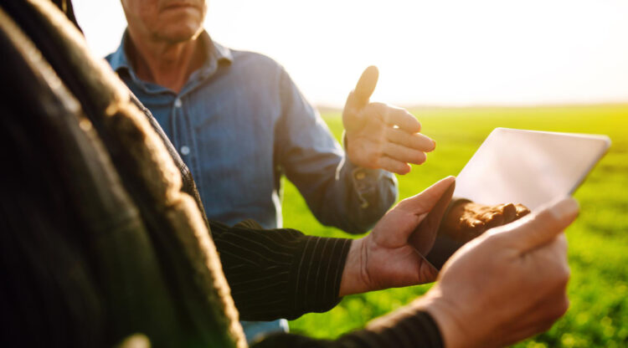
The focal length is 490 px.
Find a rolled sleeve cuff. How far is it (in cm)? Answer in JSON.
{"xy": [362, 176], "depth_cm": 91.5}
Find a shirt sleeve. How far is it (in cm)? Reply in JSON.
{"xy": [327, 168], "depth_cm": 103.9}
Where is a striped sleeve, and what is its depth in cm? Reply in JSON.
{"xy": [279, 269], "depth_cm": 65.7}
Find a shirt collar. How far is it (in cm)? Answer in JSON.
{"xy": [210, 45], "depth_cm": 103.3}
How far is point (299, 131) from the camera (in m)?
1.055
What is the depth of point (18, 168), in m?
0.382
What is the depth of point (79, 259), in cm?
38.4
